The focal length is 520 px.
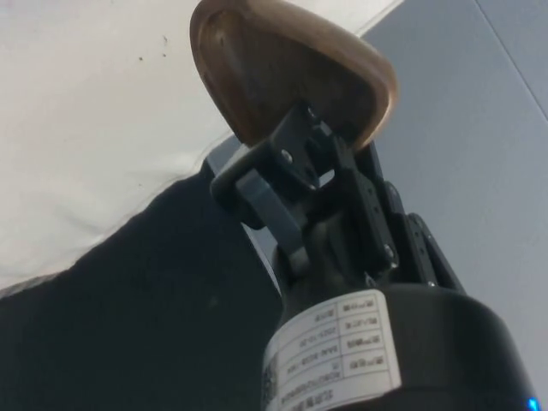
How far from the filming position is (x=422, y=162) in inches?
47.53

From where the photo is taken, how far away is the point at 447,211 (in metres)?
1.206

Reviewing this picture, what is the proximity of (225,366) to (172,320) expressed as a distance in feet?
0.603

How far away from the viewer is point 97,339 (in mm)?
1135

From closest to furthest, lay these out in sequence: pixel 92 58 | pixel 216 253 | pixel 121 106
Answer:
1. pixel 92 58
2. pixel 121 106
3. pixel 216 253

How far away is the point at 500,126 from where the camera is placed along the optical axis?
1.105 metres

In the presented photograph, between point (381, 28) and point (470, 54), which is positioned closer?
point (470, 54)

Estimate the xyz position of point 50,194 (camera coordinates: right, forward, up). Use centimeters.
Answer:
(-23.6, 54.9, 2.1)

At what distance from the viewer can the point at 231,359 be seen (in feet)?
4.336

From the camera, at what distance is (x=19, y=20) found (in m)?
0.275

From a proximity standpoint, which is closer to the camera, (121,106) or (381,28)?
(121,106)

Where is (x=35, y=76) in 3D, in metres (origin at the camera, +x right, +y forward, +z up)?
(-0.152, 0.332, 0.087)

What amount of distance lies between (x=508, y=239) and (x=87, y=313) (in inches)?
36.68

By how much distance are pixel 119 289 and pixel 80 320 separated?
105 mm

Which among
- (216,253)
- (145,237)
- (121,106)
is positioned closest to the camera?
(121,106)

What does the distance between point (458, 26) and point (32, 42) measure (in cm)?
99.3

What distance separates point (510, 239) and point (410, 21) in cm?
52.2

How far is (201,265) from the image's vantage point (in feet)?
4.416

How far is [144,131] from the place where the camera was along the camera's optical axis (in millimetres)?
518

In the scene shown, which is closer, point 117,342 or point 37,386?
point 37,386

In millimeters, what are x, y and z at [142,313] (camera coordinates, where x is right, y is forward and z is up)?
(-307, 1206, -229)

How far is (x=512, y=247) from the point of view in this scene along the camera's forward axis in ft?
3.783

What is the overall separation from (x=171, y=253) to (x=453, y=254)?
67.8 centimetres
